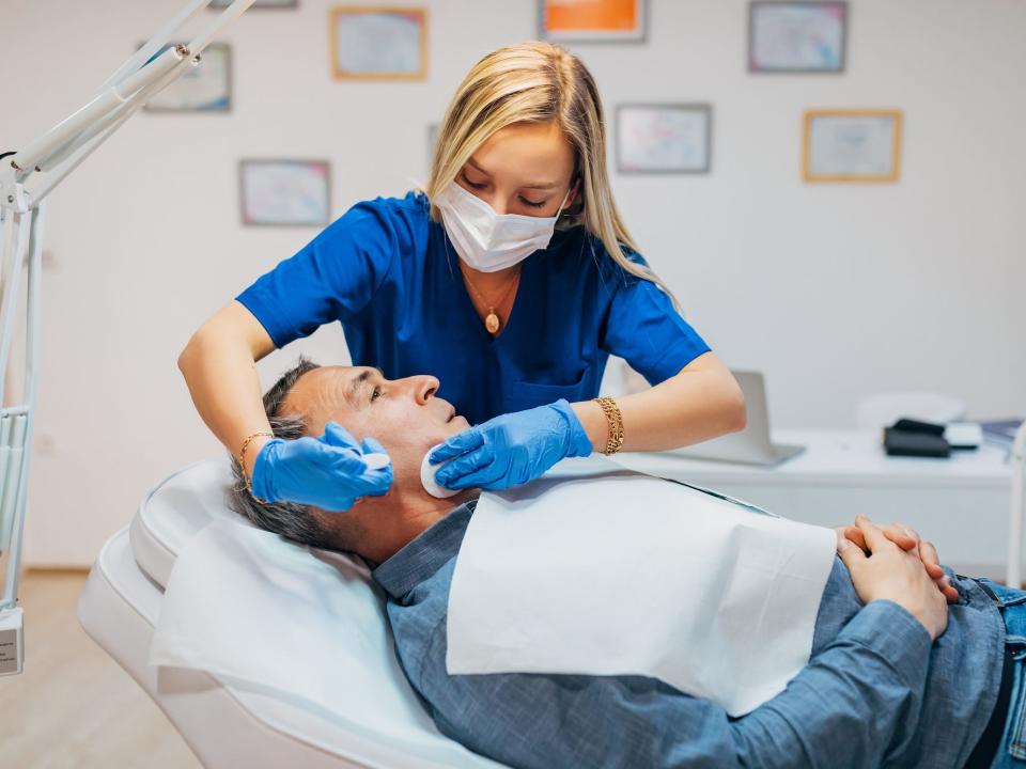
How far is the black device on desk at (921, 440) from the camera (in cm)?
246.5
